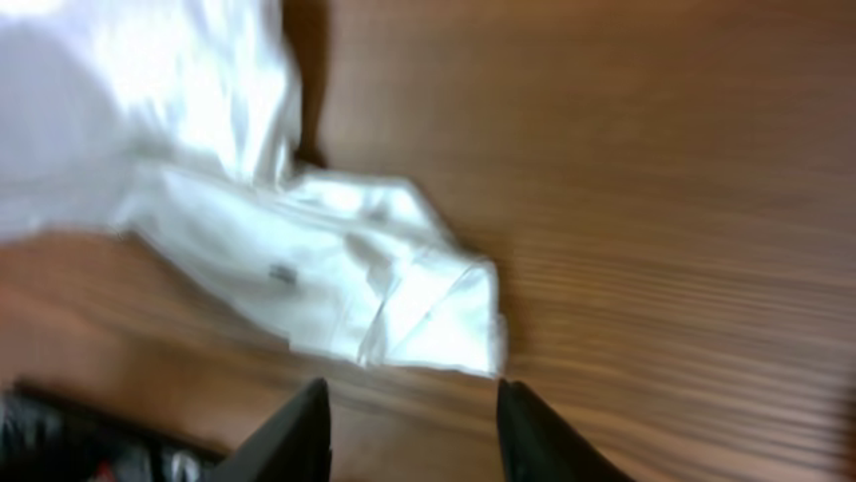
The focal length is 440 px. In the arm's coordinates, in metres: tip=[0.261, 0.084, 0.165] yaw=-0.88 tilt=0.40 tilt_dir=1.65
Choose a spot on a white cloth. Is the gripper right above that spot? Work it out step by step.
White cloth: pixel (150, 86)
Where the gripper would land: (521, 244)
Offset right in the picture: about -0.284 m
Offset up in the picture: about 0.100 m
Picture right, in the arm's axes = (cos(yaw), sin(yaw)) = (cos(-0.88), sin(-0.88)) = (0.637, -0.771)
Picture up, in the arm's axes = (-sin(yaw), cos(yaw)) = (0.771, 0.637)
Move = offset right * picture right + offset up * picture up = -0.284 * (0.637, -0.771) + 0.100 * (0.771, 0.637) = (-0.104, 0.283) m
Goal = tip + move = (0.261, 0.084) + (-0.104, 0.283) = (0.157, 0.367) m
Length of the move = sqrt((-0.104)^2 + 0.283^2) = 0.302 m
Lined up (within 0.02 m)? 0.302 >= 0.02, so no
